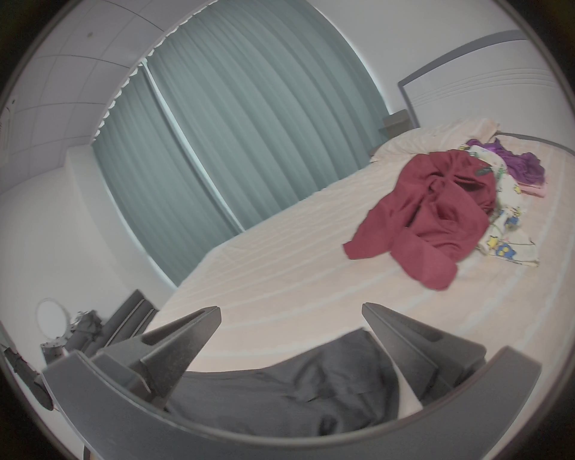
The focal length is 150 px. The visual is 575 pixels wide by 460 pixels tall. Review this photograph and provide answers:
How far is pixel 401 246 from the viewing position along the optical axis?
232 mm

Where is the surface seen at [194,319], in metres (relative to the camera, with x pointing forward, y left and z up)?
(0.067, 0.048, -0.047)

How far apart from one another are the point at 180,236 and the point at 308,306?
1909 millimetres

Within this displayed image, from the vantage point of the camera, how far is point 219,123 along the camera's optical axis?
45.61 inches

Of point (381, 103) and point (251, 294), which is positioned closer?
point (251, 294)

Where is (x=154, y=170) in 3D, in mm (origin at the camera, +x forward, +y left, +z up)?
(1329, 1475, 662)

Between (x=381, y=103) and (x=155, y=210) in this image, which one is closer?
(x=381, y=103)

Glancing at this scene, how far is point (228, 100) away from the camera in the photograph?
3.517 ft

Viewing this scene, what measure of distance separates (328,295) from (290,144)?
1.28 m

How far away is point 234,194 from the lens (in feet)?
4.68

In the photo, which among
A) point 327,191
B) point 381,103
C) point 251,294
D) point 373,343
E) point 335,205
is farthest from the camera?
point 381,103

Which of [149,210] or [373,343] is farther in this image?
[149,210]

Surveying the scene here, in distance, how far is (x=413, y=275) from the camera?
0.20 metres

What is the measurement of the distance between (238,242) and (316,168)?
90.8 centimetres

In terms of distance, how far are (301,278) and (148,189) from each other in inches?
80.50

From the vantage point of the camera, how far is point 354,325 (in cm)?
20.2

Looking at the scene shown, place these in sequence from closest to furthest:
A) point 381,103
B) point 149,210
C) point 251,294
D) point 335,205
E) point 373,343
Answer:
point 373,343
point 251,294
point 335,205
point 381,103
point 149,210

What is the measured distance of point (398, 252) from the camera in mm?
238

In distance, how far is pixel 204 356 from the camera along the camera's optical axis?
28.0cm

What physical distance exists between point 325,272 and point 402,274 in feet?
0.53

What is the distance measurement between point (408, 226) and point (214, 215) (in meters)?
1.61

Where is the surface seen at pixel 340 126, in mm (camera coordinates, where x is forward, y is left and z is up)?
(1144, -460, 891)

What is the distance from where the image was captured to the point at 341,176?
1318mm
